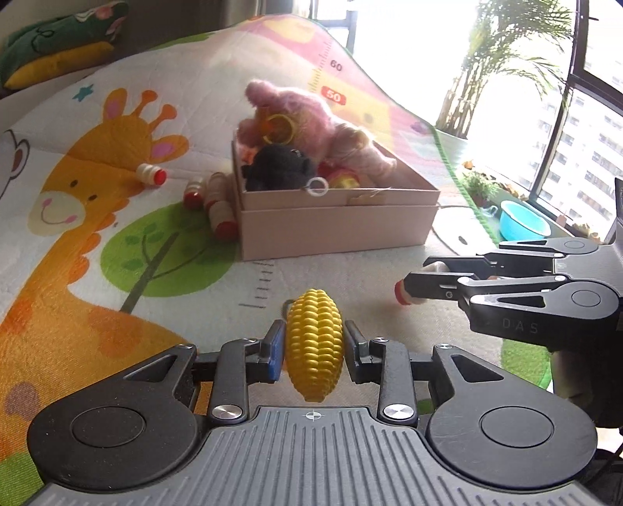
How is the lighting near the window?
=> Very bright and overexposed
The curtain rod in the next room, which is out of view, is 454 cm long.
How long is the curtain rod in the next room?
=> The curtain rod is 454 cm long.
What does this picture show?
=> A robot gripper holds a yellow, corn-like toy over a giraffe-printed mat, with a pink box of plush toys behind it and a second gripper on the right.
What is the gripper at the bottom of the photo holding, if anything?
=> A yellow, bumpy toy resembling corn
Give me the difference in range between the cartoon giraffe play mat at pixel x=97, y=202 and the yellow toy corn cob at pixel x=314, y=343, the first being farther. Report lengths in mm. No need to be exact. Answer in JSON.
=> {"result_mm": 190}
